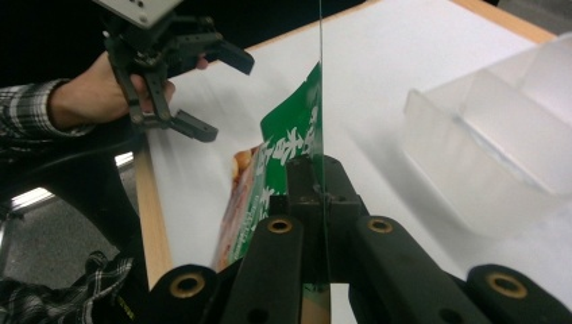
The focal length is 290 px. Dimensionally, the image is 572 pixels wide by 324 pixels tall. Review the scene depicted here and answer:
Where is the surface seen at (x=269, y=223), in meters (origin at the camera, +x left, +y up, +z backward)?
(0.004, -0.015, -0.073)

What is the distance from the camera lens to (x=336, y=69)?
401 mm

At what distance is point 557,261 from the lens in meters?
0.227

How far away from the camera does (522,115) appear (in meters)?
0.258

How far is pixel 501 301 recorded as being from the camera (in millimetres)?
50

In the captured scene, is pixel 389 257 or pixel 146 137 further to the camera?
pixel 146 137

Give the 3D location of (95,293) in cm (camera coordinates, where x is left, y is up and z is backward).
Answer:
(23.5, -16.3, -35.9)

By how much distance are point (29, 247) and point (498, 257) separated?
144.7 cm

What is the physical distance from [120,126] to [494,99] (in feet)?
1.366

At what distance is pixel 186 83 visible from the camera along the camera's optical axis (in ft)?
1.427

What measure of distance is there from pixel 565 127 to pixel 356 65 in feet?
0.767

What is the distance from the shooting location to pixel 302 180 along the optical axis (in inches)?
3.70

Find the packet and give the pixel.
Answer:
(290,147)

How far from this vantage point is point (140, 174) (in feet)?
1.140

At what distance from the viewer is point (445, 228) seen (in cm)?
25.5

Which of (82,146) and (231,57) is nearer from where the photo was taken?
(231,57)

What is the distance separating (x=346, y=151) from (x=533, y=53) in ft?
0.698

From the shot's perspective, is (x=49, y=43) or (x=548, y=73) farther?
(x=49, y=43)
